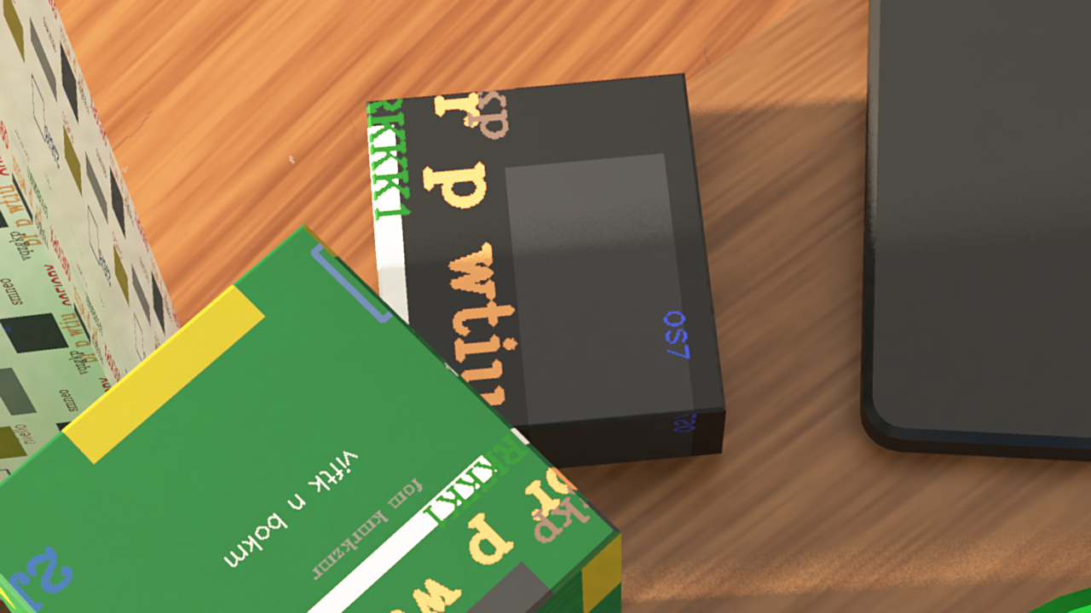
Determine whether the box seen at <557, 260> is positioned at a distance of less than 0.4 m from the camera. nope
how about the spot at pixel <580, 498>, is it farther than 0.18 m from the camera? yep
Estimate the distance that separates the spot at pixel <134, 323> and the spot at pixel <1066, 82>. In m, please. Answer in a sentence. That's roughly 0.229 m.
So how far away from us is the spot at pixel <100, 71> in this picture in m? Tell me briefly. Depth: 0.650 m.
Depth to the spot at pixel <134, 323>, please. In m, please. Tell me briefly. Close to 0.535 m.
